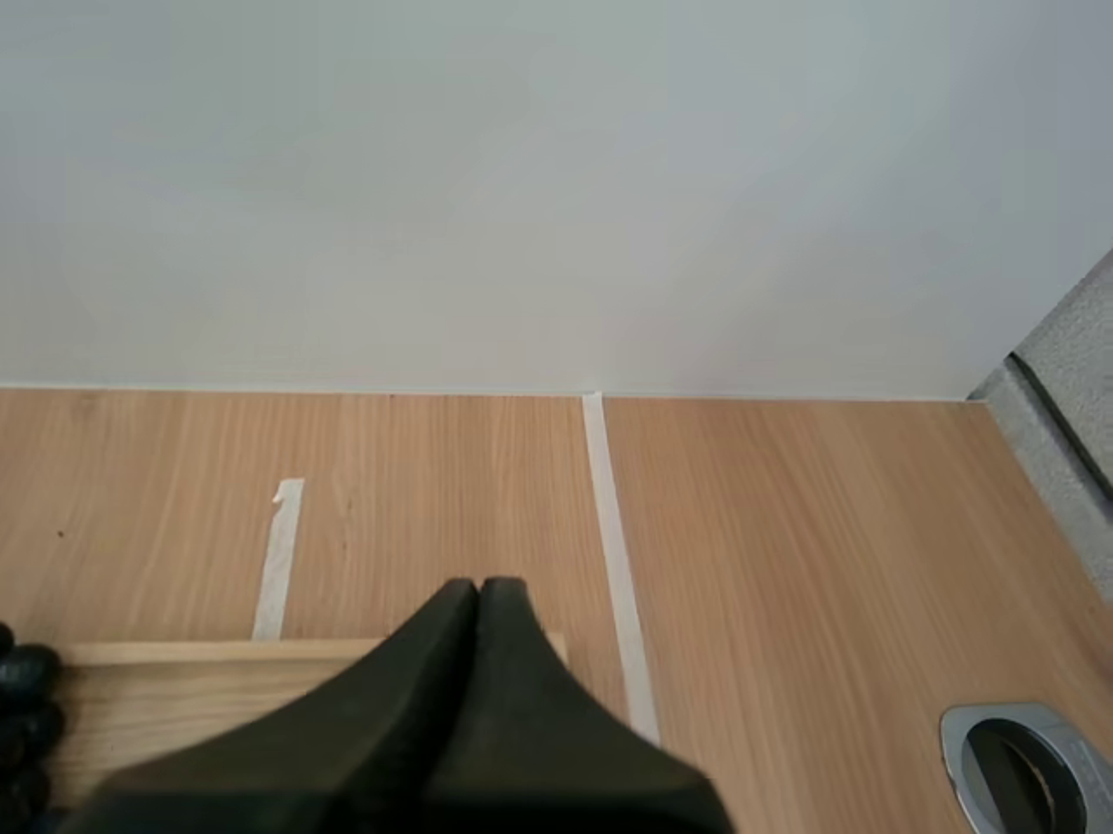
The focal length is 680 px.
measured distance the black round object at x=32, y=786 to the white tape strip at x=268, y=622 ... 4 inches
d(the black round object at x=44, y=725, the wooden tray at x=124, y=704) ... 1 inch
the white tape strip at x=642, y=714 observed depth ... 12 inches
